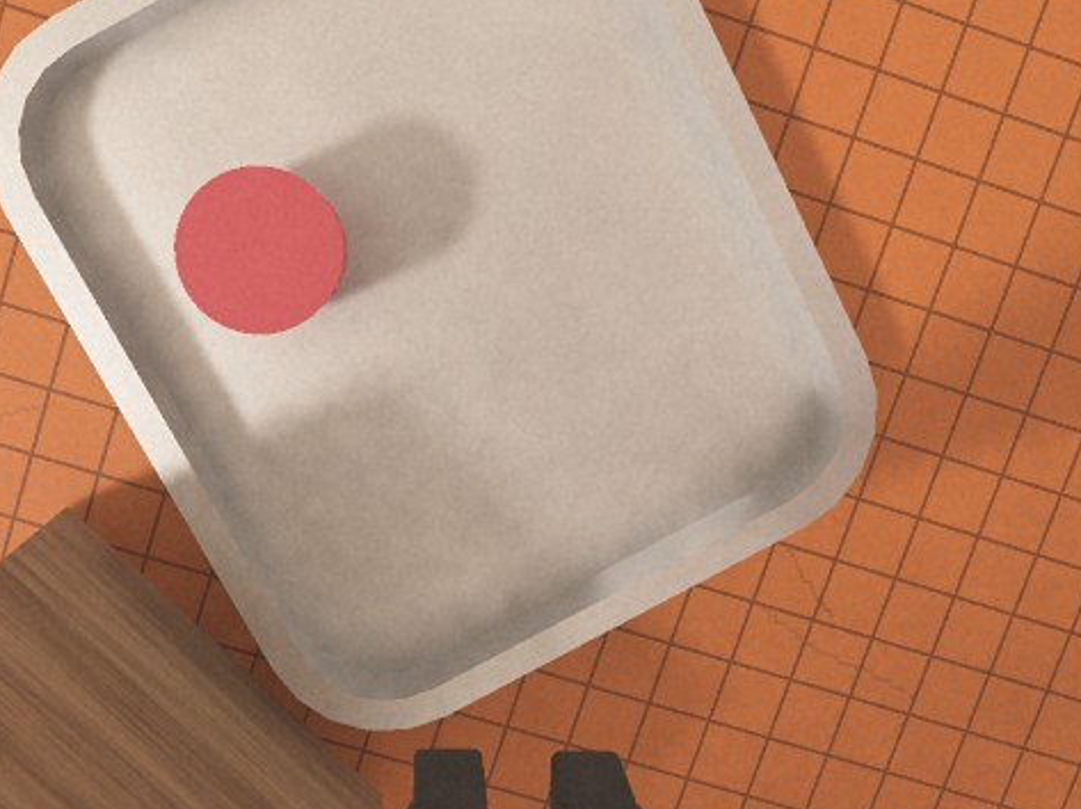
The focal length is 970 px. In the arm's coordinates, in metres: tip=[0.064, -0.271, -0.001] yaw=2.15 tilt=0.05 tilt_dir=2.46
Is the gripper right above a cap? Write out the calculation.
Cap: at (259, 250)
Spot straight below the gripper: (463, 585)
Offset right in the image ≈ -0.030 m
Offset up in the image ≈ 0.053 m
Image right, in the arm's axes = (cos(yaw), sin(yaw)) = (cos(2.15), sin(2.15)) = (-0.547, 0.837)
Image up, in the arm's axes = (-sin(yaw), cos(yaw)) = (-0.837, -0.547)
Move = offset right × image right + offset up × image up = -0.030 × (-0.547, 0.837) + 0.053 × (-0.837, -0.547) = (-0.028, -0.054) m
Goal = tip + move = (0.064, -0.271) + (-0.028, -0.054) = (0.036, -0.325) m
Length of the move = √((-0.028)² + (-0.054)²) = 0.061 m
Lined up (within 0.02 m)? 0.061 ≥ 0.02, so no
